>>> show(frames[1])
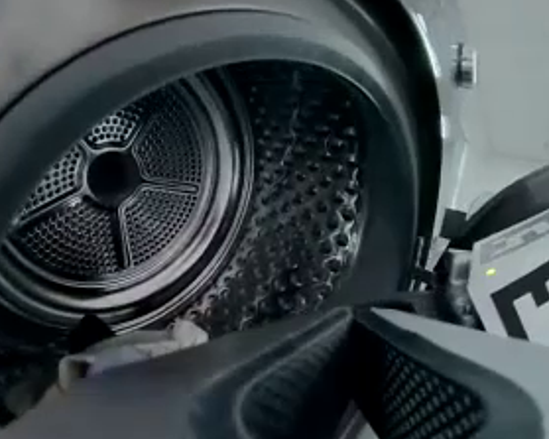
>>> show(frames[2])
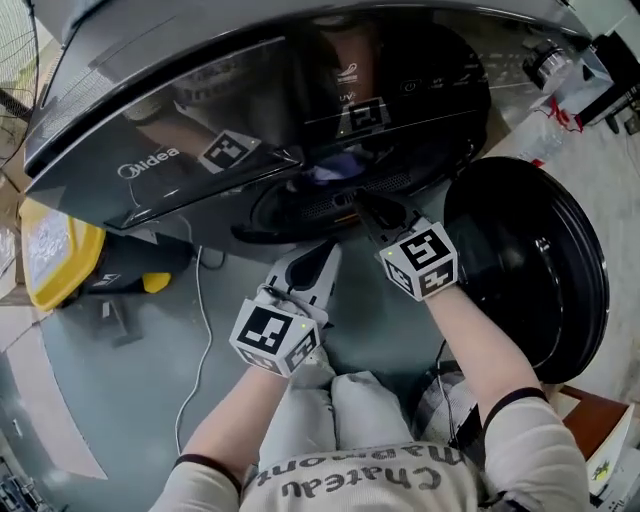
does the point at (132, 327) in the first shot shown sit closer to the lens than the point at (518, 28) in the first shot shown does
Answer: Yes
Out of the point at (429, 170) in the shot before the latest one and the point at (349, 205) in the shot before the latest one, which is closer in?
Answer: The point at (429, 170) in the shot before the latest one
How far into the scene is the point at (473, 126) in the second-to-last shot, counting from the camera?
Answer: 409.9 cm
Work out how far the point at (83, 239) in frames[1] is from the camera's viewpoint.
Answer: 53.6 cm
